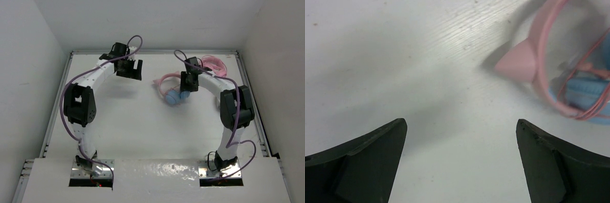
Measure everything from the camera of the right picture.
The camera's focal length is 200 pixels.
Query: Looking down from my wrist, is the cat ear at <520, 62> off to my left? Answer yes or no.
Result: no
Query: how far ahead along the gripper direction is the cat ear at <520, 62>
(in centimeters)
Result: 8.1 centimeters
